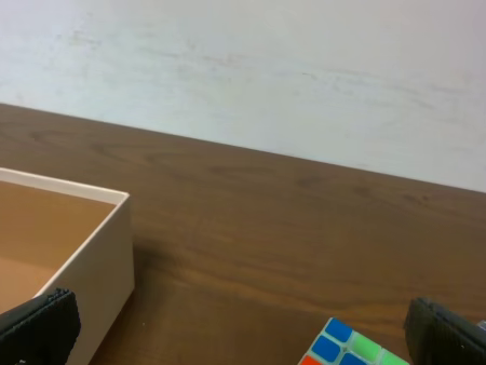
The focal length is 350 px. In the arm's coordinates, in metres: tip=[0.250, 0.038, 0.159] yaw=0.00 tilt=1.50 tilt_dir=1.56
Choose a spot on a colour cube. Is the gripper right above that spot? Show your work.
Colour cube: pixel (346, 362)
Where the gripper would land: below the image
Error right in the image ≈ 0.073 m
Error up in the image ≈ 0.073 m
Image right, in the arm's axes = (cos(yaw), sin(yaw)) = (cos(0.00), sin(0.00)) = (1.000, 0.000)
Image up, in the arm's axes = (-sin(yaw), cos(yaw)) = (0.000, 1.000)
Move = error right * image right + error up * image up = 0.073 * (1.000, 0.000) + 0.073 * (0.000, 1.000) = (0.073, 0.073) m
New position = tip + move = (0.250, 0.038) + (0.073, 0.073) = (0.323, 0.111) m
Distance to move = sqrt(0.073^2 + 0.073^2) = 0.103 m
Lined up (within 0.02 m)? 0.103 >= 0.02, so no
